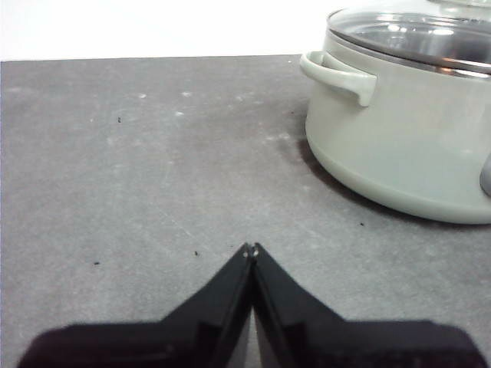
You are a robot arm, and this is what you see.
<question>The pot seen at (397, 124): still ahead of the fingertips after they advance 0.26 metres in the direction they face? Write 1 for yes and 0 for no.</question>
<answer>0</answer>
<question>In a straight line, how far is the lid seen at (447, 40) from the fingertips (meters)?</question>
<answer>0.396 metres</answer>
<question>how far up or down should you move the gripper, in its own frame, to line up on the pot seen at (397, 124) (meters)?</question>
<answer>up by 0.022 metres</answer>
